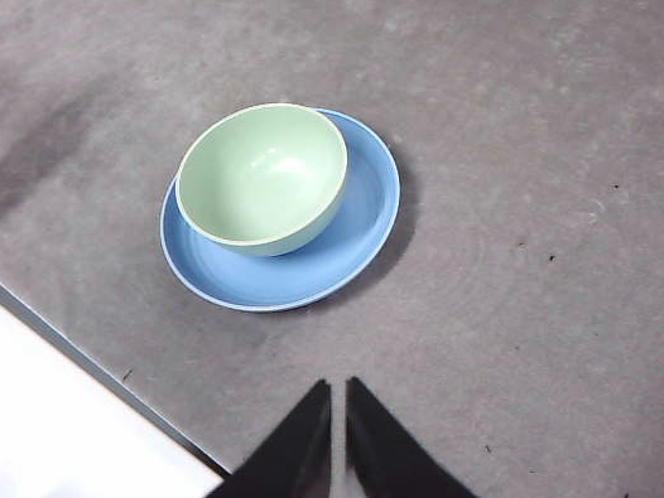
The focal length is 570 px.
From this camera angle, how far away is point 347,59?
0.565 meters

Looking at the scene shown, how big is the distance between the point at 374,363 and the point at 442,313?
6.2 centimetres

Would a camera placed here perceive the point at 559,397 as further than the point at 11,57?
No

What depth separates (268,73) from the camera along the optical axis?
1.889 feet

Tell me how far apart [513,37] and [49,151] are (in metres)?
0.464

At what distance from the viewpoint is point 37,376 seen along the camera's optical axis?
1.472 feet

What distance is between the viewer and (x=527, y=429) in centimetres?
36.0

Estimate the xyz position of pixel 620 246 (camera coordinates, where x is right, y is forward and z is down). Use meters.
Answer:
(0.208, 0.411, -0.002)

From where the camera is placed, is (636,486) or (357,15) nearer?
(636,486)

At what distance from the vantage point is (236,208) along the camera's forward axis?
0.480m

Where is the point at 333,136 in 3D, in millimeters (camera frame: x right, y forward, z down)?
(1, 443, -87)

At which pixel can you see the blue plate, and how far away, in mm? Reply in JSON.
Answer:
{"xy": [364, 213], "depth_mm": 460}

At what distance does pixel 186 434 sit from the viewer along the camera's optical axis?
402mm

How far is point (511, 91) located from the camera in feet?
1.653

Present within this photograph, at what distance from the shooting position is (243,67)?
23.16 inches

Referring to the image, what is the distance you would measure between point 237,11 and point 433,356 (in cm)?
44.8

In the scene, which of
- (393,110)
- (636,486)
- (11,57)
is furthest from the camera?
(11,57)

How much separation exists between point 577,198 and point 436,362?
0.171m
